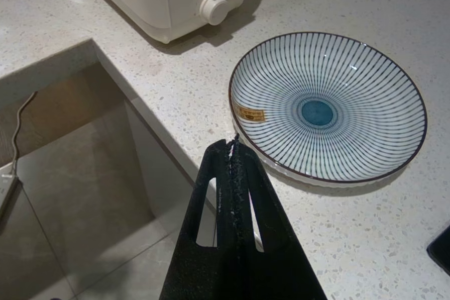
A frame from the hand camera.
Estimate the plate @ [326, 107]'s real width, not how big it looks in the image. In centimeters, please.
I'd put it at 18.3 centimeters.
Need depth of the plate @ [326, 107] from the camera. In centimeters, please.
33.0 centimeters.
